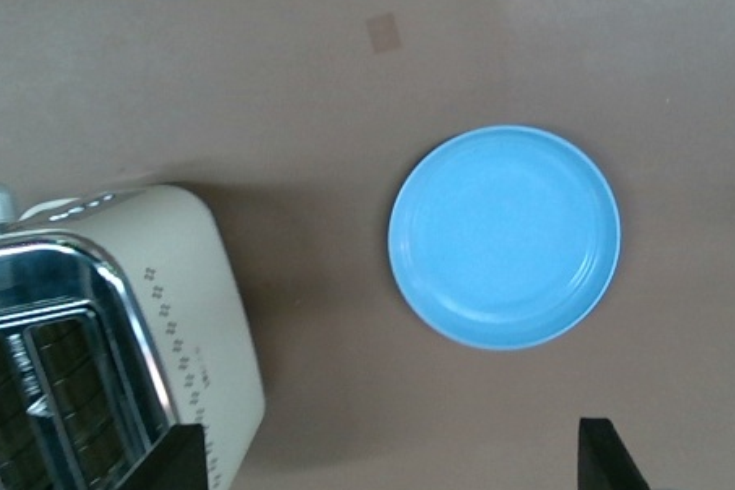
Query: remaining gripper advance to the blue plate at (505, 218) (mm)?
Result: 388
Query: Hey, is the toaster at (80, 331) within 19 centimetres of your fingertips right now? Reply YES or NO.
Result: NO
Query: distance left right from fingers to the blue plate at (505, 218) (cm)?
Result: right: 7.0
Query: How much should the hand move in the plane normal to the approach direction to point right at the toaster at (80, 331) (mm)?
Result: left: 218 and down: 45
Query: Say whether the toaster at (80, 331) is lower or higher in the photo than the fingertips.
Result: higher
